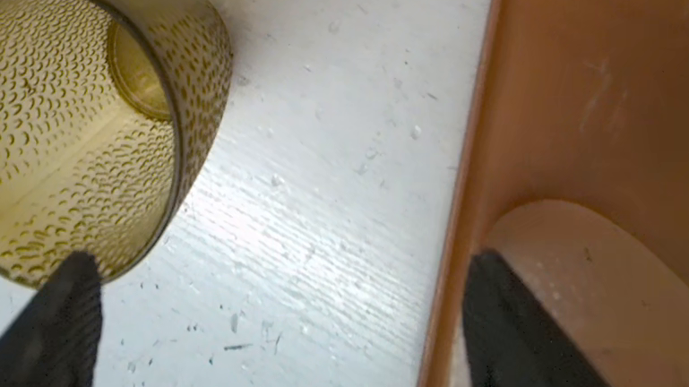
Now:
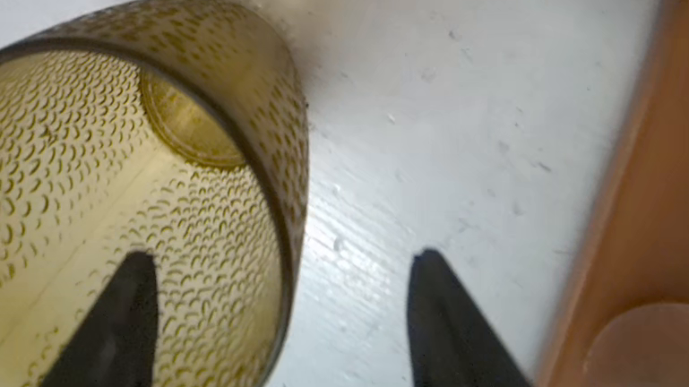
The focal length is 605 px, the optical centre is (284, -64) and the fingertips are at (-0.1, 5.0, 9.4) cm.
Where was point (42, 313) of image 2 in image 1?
[21, 210]
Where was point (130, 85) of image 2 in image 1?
[97, 54]
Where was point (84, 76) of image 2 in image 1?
[56, 40]
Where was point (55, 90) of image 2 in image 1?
[31, 51]
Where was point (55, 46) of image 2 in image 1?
out of view
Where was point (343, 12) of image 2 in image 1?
out of view
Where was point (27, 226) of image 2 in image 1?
[11, 151]
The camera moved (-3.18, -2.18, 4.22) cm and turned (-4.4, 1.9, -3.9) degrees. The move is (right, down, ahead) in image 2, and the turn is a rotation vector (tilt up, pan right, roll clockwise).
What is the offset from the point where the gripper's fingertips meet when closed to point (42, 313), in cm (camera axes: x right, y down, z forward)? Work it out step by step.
In image 1: (21, 210)
Lens distortion: small
Corrected for the turn = (21, 210) rotated by (4.4, -1.9, 3.9) degrees = (-11, 141)
Disparity in y = 141 - 313 = -172 px
Pixels from centre = 141 - (-64) = 205 px
Depth = (focal length · move down - pixels from centre · move ahead) / disparity = (605 · (-2.18) - 205 · 4.22) / (-172) = (-1318.9 - 865.1) / (-172) = -2184 / (-172) = 12.7 cm
Right of the camera ≈ -5.1 cm
Down from the camera ≈ 7.4 cm
Offset = (right, down, depth) - fingertips = (-5.1, 7.4, 12.7) - (-0.1, 5.0, 9.4) = (-5.0, 2.4, 3.3) cm
Between the fingers? no
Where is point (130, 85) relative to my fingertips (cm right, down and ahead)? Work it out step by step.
In image 1: (97, 54)
Lens distortion: small
Corrected for the turn = (97, 54) rotated by (4.4, -1.9, 3.9) degrees = (71, -6)
Disparity in y = -6 - 85 = -91 px
Pixels from centre = -6 - (-64) = 58 px
Depth = (focal length · move down - pixels from centre · move ahead) / disparity = (605 · (-2.18) - 58 · 4.22) / (-91) = (-1318.9 - 244.76) / (-91) = -1563.66 / (-91) = 17.2 cm
Right of the camera ≈ -4.4 cm
Down from the camera ≈ 4.0 cm
Offset = (right, down, depth) - fingertips = (-4.4, 4.0, 17.2) - (-0.1, 5.0, 9.4) = (-4.3, -1.0, 7.8) cm
Between the fingers? no
